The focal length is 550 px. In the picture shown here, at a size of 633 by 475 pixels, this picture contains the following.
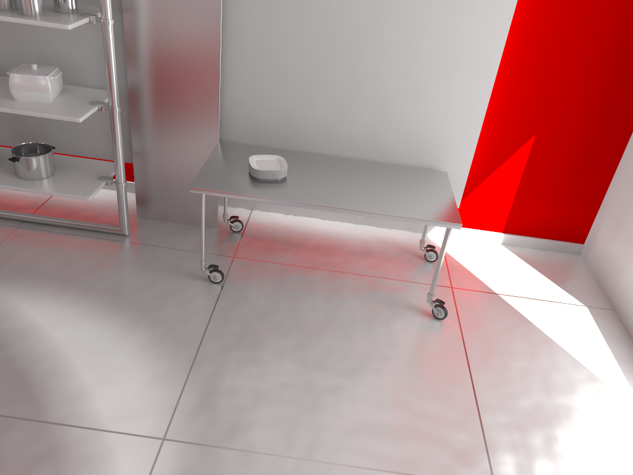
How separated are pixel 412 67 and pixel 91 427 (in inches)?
105

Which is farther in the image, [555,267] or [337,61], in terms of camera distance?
[555,267]

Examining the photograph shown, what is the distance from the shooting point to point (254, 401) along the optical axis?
2.71m

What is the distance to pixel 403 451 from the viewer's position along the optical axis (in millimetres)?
2558

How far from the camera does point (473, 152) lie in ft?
12.0

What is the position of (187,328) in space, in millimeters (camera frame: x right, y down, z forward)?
(-729, 512, 3101)

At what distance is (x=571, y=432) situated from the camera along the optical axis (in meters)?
2.77

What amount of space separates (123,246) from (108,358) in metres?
1.06

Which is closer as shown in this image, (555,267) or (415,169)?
(415,169)

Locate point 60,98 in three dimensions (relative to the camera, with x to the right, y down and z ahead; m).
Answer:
(-1.58, -0.86, 3.37)

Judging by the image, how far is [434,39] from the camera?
3.30 m

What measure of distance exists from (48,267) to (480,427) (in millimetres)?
2693

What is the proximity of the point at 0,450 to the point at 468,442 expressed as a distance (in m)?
2.10

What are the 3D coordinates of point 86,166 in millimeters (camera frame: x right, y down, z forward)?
(-1568, -483, 3742)

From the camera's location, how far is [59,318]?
10.0 ft

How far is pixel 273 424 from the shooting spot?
8.54 ft

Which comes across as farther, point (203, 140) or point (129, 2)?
point (203, 140)

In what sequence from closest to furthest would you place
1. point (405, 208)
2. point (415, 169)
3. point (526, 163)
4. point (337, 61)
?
point (405, 208) < point (337, 61) < point (415, 169) < point (526, 163)

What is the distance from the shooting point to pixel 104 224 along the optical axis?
3798mm

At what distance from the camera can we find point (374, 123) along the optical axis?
360 centimetres

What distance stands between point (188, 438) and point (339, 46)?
7.78 feet

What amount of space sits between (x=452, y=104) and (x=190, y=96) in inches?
66.2

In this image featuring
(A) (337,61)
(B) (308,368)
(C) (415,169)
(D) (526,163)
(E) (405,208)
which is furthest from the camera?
(D) (526,163)
